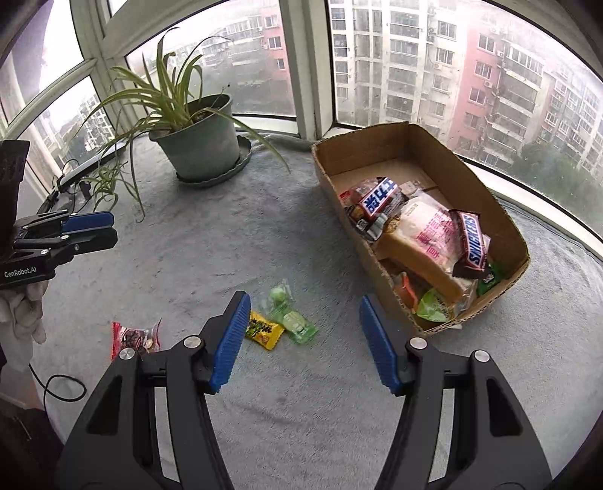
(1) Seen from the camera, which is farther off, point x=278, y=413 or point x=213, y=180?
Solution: That would be point x=213, y=180.
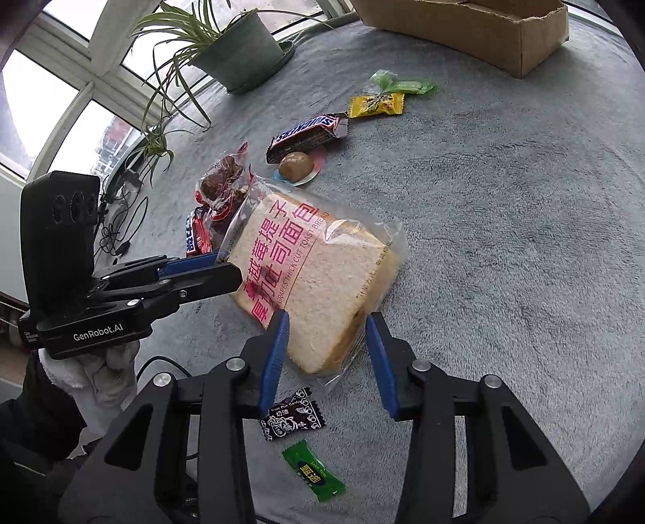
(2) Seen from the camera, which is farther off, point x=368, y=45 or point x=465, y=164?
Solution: That would be point x=368, y=45.
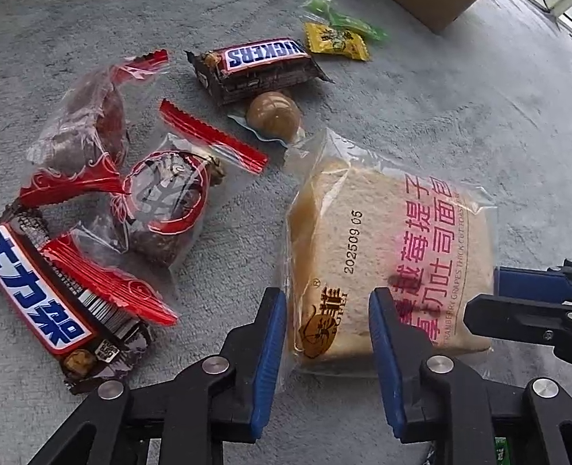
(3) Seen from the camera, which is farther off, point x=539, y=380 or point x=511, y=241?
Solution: That would be point x=511, y=241.
